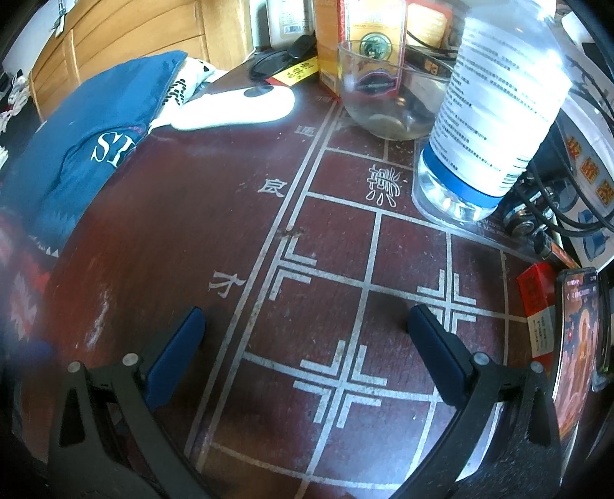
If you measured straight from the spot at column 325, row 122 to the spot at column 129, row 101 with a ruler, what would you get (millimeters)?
184 mm
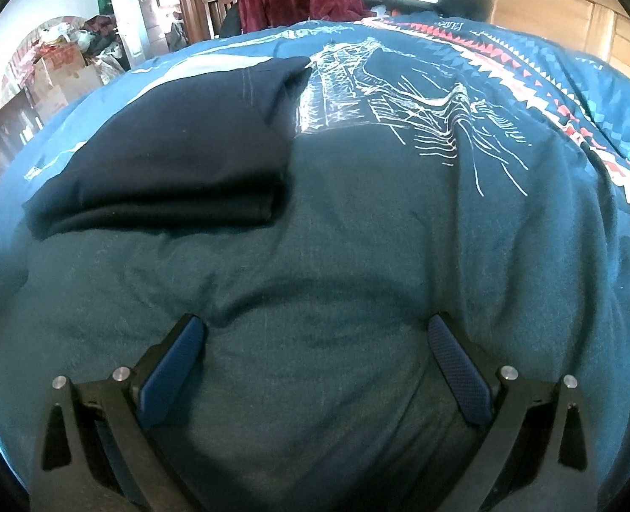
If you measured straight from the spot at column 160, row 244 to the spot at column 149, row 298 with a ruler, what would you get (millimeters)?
30 mm
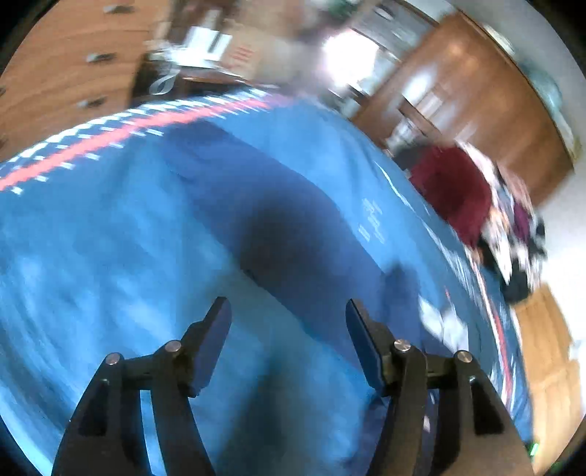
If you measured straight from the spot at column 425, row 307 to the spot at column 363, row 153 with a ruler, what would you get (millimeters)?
528 mm
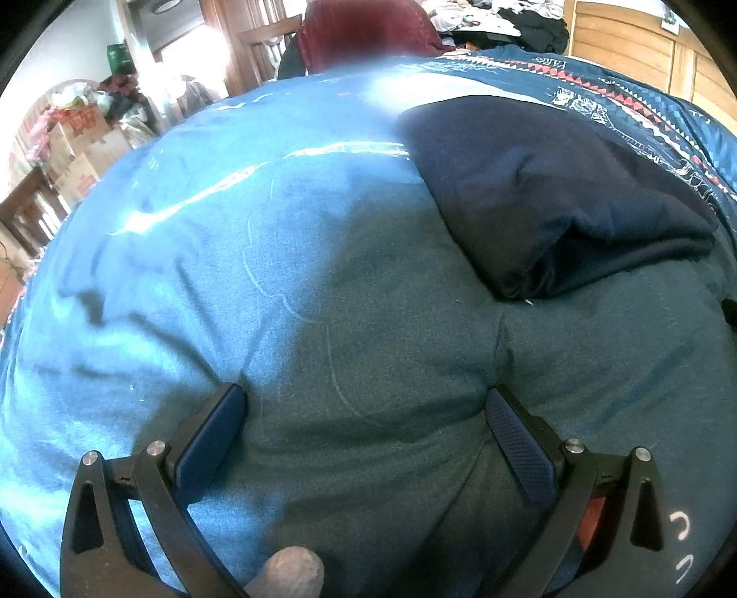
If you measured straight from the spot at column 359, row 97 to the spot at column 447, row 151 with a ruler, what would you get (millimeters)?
292 mm
